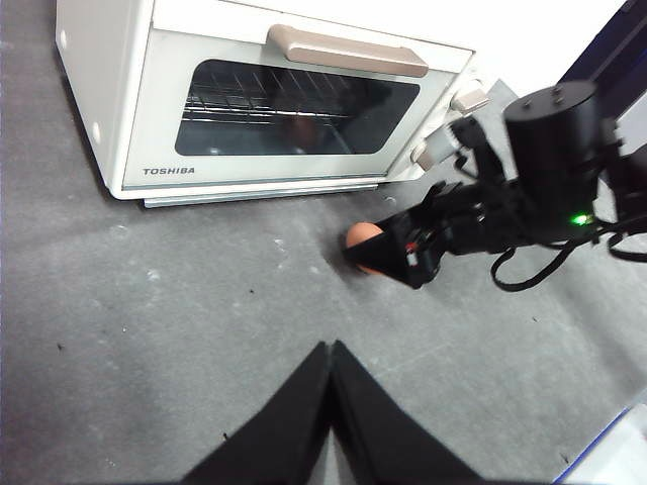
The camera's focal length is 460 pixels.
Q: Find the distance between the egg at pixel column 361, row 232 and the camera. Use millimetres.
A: The camera is 465 mm from the egg at pixel column 361, row 232.
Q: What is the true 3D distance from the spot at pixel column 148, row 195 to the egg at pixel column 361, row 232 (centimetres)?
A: I'd say 20.3 cm.
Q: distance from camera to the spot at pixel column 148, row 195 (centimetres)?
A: 37.9 cm or so.
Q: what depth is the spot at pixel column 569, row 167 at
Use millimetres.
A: The depth is 320 mm.
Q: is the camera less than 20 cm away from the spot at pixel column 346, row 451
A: Yes
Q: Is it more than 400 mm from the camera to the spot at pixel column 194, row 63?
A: No
